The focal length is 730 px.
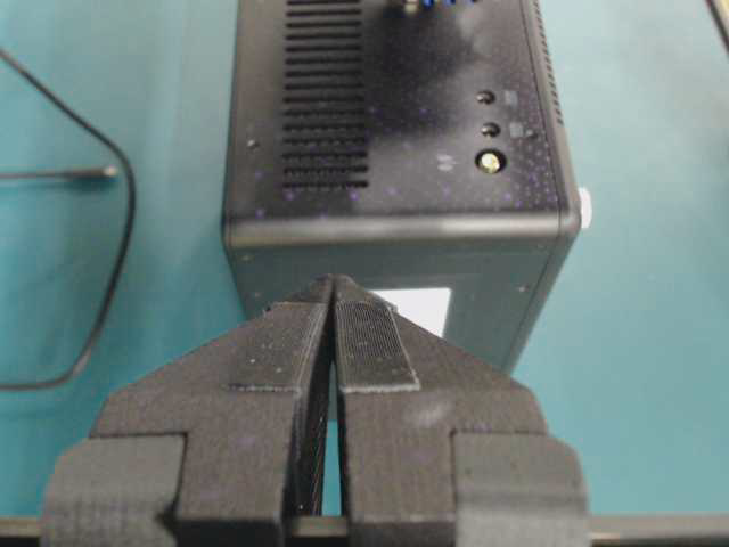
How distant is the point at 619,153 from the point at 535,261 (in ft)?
0.934

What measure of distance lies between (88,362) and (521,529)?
40.1 centimetres

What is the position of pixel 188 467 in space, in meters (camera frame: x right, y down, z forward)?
(-0.017, 0.021, 0.075)

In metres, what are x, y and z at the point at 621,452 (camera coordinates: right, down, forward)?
(0.151, 0.103, 0.403)

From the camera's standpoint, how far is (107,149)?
0.511m

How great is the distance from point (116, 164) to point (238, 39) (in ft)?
0.809

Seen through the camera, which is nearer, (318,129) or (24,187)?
(318,129)

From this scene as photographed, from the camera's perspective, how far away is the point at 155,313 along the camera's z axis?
446 mm

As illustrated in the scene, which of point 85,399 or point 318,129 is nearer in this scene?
point 318,129

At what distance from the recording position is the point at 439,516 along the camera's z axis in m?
0.070

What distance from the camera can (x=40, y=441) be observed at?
0.407 meters

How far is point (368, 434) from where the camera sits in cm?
7.9

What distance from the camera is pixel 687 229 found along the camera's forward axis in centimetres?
47.8

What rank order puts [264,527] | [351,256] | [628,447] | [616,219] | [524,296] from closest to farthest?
[264,527] < [351,256] < [524,296] < [628,447] < [616,219]

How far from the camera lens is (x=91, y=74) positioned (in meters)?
0.547

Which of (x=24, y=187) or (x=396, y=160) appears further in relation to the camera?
(x=24, y=187)

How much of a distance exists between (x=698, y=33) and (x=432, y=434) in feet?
1.947

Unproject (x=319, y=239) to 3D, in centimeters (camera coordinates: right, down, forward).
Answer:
(-1.1, -1.0, 24.9)

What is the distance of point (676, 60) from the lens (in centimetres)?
55.4

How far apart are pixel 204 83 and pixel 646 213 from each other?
12.93 inches

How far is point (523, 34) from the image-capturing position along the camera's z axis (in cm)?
28.8

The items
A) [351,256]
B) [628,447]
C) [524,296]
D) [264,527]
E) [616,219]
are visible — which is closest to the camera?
[264,527]

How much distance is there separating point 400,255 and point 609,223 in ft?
0.889
